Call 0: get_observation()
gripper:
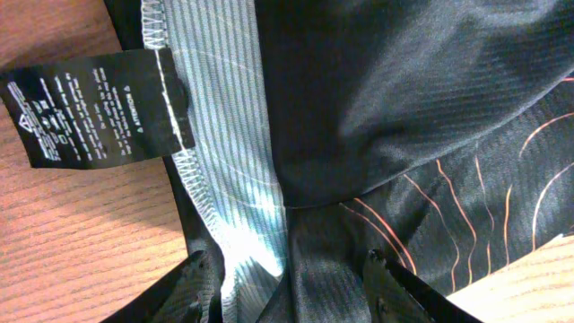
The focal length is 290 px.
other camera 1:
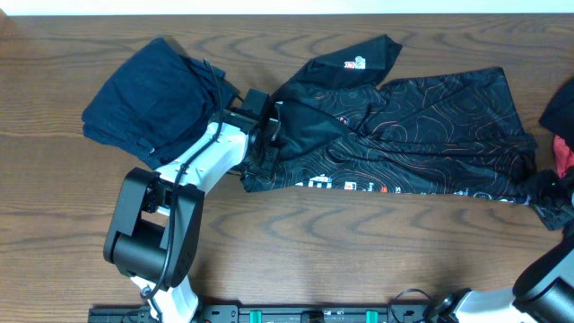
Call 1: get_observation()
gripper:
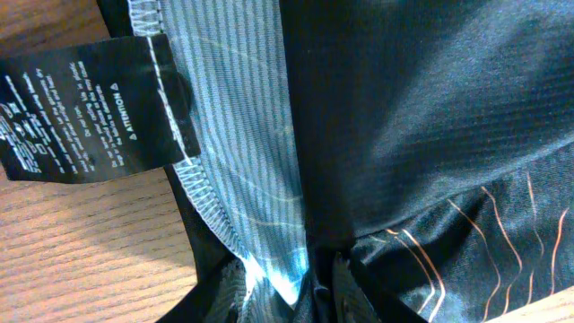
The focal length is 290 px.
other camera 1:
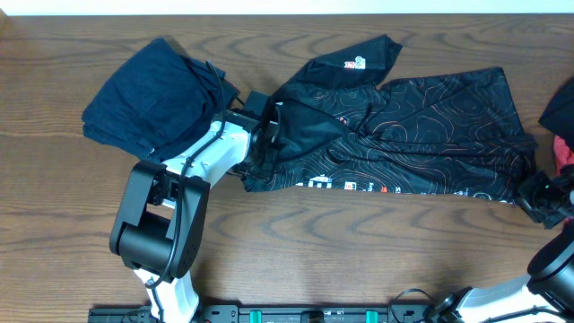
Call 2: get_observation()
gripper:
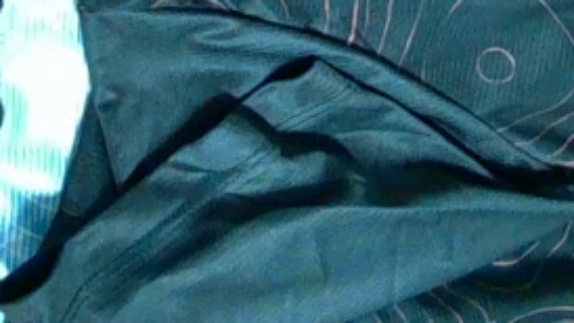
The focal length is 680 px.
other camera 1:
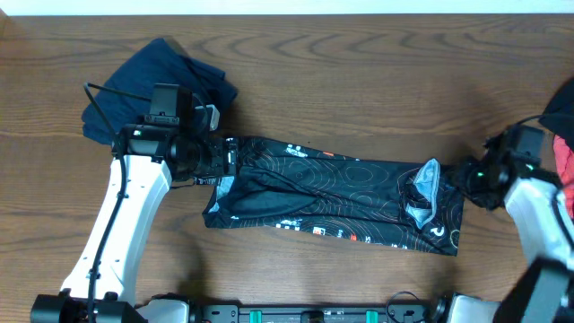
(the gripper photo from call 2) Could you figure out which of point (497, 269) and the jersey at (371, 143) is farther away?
point (497, 269)

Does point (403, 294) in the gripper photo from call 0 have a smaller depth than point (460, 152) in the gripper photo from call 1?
yep

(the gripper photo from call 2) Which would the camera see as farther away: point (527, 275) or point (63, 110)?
point (527, 275)

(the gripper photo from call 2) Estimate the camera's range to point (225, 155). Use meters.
0.224

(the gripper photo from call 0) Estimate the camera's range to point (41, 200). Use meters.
0.108

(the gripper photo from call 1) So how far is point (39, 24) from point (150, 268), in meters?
0.073

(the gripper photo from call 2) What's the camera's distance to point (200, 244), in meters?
0.225

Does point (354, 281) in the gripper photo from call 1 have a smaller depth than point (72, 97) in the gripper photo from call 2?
yep

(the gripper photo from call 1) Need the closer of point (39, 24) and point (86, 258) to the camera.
point (39, 24)

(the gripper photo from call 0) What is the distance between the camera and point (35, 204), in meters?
0.108

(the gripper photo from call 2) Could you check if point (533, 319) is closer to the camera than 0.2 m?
nope

